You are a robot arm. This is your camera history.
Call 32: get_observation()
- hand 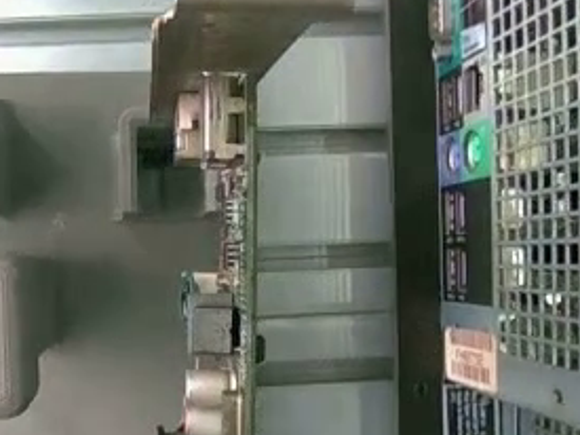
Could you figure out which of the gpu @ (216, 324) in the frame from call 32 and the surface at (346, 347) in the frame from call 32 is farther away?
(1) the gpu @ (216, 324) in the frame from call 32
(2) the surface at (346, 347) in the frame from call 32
(2)
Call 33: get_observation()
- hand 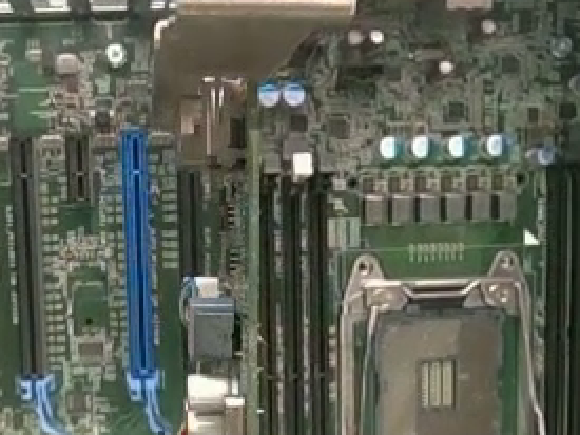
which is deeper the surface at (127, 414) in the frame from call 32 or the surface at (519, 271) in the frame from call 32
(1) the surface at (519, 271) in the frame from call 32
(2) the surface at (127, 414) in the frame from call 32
(2)
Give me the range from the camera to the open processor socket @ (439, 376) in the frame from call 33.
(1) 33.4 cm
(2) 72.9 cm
(1)
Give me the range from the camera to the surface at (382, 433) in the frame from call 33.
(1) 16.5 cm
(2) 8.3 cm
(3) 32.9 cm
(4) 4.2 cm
(3)
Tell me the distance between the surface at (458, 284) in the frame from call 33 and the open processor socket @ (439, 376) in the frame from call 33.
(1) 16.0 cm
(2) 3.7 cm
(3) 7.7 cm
(2)
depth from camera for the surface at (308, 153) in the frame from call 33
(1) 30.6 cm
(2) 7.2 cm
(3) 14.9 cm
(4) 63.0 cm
(1)
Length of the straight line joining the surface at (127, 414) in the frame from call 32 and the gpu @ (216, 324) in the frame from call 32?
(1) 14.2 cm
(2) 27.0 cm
(1)
